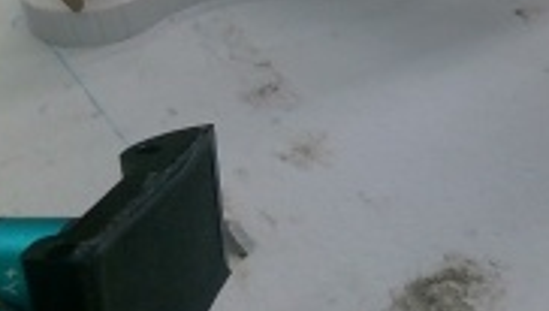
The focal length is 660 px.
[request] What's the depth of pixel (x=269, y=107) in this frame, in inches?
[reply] 9.7 in.
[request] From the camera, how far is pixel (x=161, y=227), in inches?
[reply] 3.4 in.
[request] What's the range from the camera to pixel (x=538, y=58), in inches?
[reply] 9.9 in.
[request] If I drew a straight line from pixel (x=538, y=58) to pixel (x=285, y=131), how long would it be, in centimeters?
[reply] 10.8 cm.
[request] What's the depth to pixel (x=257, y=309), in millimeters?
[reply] 180 mm.
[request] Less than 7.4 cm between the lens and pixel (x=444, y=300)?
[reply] No.
